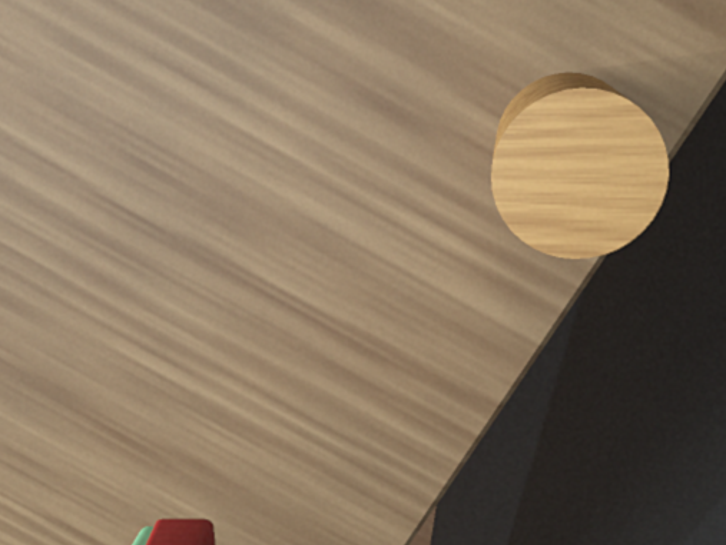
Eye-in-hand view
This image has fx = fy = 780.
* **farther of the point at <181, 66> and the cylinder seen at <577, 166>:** the point at <181, 66>
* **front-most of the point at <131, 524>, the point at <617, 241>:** the point at <617, 241>
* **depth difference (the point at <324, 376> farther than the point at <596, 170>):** 8.0 centimetres
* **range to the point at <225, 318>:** 24.6 centimetres
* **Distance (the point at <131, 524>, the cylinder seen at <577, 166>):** 20.3 centimetres
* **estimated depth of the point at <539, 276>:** 22.3 centimetres
